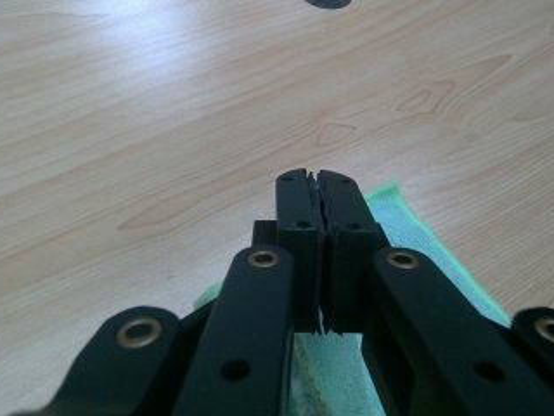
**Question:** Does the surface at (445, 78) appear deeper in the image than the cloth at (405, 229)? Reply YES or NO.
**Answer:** YES.

